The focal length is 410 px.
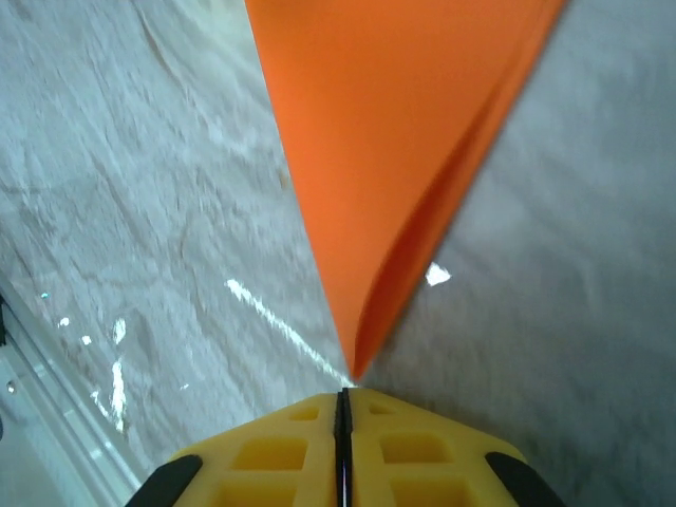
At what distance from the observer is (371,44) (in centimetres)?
6.8

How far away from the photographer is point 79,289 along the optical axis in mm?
188

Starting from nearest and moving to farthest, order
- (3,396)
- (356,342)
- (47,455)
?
(356,342) < (47,455) < (3,396)

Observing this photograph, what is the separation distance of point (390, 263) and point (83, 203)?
0.470ft

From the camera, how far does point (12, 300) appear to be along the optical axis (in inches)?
10.46

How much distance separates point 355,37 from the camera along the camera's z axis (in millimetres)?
69

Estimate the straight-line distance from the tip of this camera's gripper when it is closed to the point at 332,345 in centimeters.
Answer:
1.5

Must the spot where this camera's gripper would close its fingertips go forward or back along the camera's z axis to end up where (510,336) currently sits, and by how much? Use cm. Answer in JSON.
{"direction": "back", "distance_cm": 2.3}

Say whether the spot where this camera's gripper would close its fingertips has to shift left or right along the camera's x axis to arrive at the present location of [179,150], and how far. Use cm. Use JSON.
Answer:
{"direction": "left", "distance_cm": 4.6}

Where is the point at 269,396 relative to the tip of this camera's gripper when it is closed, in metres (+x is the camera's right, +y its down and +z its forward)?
(-0.021, 0.005, 0.024)

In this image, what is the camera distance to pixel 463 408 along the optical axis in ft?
0.261

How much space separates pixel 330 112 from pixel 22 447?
434 millimetres

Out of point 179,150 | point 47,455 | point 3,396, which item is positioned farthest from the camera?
point 3,396

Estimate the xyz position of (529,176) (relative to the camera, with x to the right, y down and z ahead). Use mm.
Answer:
(29, -12, 63)

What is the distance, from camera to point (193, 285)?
0.128 meters

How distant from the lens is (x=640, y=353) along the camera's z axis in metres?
0.060

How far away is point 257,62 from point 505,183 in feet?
0.197

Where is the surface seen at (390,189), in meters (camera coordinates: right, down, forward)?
(0.009, -0.011, 0.071)

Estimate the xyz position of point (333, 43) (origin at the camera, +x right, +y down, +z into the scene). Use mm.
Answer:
(-1, -37, 71)

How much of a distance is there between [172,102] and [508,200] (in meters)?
0.093

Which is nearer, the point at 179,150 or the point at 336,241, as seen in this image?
the point at 336,241

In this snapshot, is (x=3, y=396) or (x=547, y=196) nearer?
(x=547, y=196)

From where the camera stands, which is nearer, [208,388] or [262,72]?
[262,72]

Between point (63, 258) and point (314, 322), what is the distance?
6.07 inches

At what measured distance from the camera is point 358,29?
0.068m

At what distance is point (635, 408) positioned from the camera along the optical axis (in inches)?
2.42
